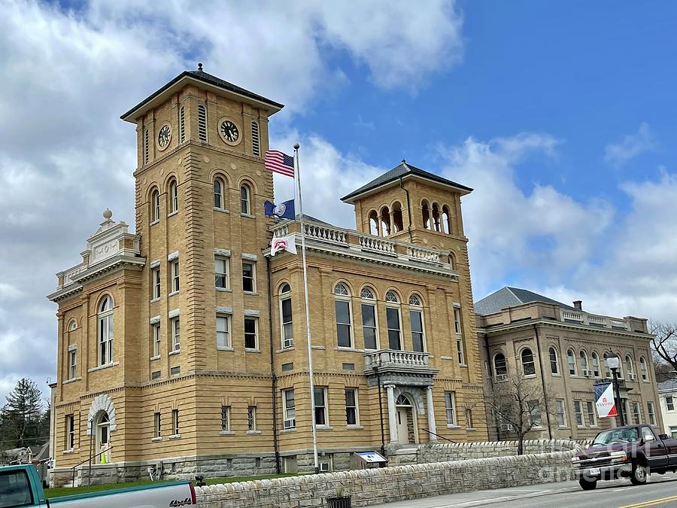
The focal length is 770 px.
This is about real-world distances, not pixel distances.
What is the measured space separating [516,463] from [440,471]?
4.28 m

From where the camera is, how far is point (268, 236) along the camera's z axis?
147ft

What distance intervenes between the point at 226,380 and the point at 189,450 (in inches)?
158

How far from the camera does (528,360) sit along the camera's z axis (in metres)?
64.1

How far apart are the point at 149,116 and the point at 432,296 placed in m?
20.8

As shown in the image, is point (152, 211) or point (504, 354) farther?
point (504, 354)

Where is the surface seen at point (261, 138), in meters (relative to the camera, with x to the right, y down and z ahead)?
(-4.63, -6.96, 46.50)

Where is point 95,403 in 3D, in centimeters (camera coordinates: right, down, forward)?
(-1363, 841, 4347)

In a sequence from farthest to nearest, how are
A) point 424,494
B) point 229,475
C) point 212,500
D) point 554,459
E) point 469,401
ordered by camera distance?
point 469,401, point 229,475, point 554,459, point 424,494, point 212,500

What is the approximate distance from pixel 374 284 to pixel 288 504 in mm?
23956

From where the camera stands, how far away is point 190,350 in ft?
130

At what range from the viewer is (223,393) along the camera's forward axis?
39.8m

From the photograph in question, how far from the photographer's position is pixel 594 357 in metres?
68.2

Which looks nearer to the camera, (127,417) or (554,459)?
(554,459)

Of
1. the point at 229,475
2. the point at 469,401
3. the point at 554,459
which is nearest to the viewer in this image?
the point at 554,459

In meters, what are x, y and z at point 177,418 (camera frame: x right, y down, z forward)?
(-8.23, 8.40, 39.66)

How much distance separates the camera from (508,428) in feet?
203

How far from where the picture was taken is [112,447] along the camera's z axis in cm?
4159

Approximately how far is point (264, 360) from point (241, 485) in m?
19.8

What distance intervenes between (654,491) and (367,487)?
888 cm

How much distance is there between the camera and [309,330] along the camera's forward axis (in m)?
39.7

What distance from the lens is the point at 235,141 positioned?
45062mm

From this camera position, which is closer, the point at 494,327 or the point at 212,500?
the point at 212,500
